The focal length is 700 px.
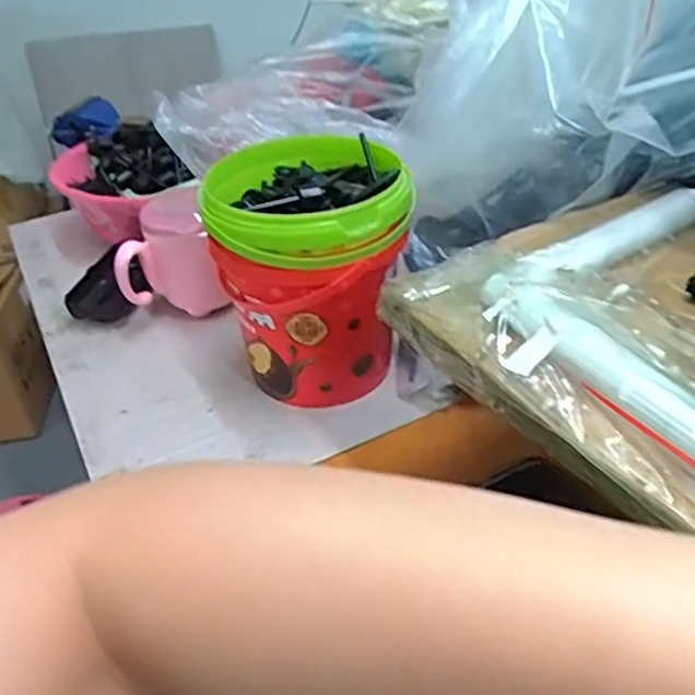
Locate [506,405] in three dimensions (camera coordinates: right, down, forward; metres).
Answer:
(0.069, 0.026, 0.304)

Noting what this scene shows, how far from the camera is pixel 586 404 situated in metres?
0.28

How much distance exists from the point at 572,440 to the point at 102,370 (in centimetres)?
39.7

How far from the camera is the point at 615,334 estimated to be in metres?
0.29

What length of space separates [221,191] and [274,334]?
0.332 feet

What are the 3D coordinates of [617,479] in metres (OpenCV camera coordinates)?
(0.099, 0.048, 0.255)

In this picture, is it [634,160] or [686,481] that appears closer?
[686,481]

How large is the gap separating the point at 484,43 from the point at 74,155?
0.40 metres

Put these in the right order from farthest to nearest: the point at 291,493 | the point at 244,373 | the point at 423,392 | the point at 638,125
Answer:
1. the point at 244,373
2. the point at 423,392
3. the point at 638,125
4. the point at 291,493

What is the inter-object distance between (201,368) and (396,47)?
38.2 cm

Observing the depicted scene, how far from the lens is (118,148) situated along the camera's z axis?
666 mm

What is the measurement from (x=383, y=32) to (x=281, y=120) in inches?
7.78

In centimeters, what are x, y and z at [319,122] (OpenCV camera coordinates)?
(-2.2, -17.8, 55.1)

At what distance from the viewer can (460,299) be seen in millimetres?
341

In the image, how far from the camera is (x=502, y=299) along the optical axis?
32.3cm

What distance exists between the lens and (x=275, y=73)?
669 mm

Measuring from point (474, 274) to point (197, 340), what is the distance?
281 millimetres

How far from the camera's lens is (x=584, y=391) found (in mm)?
280

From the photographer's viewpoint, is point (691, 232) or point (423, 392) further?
point (423, 392)

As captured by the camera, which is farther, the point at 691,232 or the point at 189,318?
the point at 189,318

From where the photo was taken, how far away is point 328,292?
424 mm

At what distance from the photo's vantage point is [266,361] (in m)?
0.49

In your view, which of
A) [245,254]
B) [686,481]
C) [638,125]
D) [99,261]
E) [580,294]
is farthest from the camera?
[99,261]
